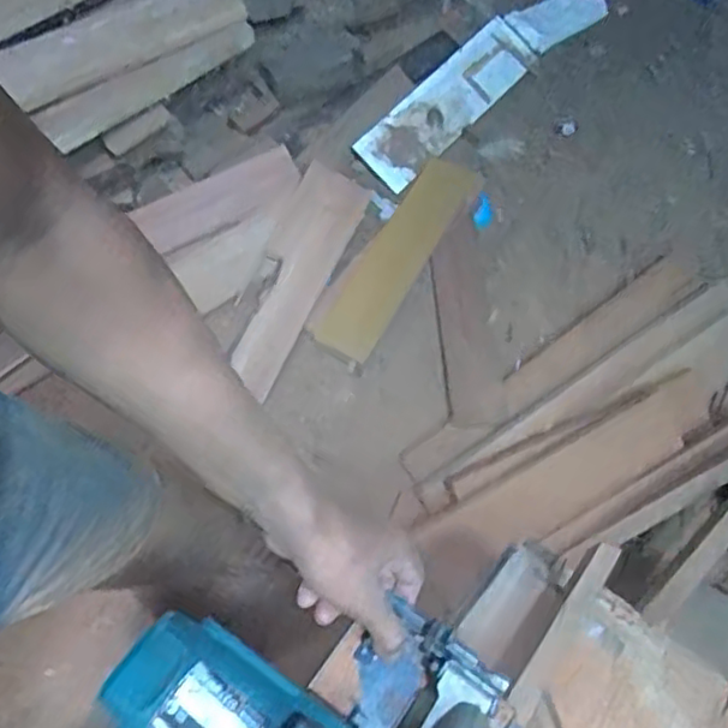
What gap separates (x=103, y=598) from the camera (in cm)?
125.6

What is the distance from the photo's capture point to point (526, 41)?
66.41 inches

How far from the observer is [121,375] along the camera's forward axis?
0.445 metres

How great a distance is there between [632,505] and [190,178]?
1.014 m

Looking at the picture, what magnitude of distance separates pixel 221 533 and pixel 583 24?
4.575 feet

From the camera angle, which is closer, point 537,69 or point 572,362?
point 572,362

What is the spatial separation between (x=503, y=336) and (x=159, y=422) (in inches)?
39.53

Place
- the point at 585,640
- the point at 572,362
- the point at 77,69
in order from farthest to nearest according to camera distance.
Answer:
the point at 572,362 → the point at 77,69 → the point at 585,640

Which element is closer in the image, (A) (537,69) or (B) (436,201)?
(B) (436,201)

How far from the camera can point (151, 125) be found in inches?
51.09

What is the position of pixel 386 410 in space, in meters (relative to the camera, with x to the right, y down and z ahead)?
(0.040, 0.084, 1.405)

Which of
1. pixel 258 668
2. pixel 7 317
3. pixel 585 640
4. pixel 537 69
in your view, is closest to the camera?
pixel 7 317

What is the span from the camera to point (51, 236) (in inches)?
15.33

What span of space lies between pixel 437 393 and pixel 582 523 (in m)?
0.341

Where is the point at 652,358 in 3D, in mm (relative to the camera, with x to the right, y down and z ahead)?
(487, -9, 1306)

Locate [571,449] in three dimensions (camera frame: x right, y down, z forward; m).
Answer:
(0.325, 0.135, 1.213)

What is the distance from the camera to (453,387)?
138.7 centimetres

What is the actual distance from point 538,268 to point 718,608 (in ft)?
2.272

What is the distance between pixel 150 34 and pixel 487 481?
88.4 cm

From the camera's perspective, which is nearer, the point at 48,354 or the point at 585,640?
the point at 48,354

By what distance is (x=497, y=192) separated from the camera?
150.4cm

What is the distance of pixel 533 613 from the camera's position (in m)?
0.657

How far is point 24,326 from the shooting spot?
41.7cm
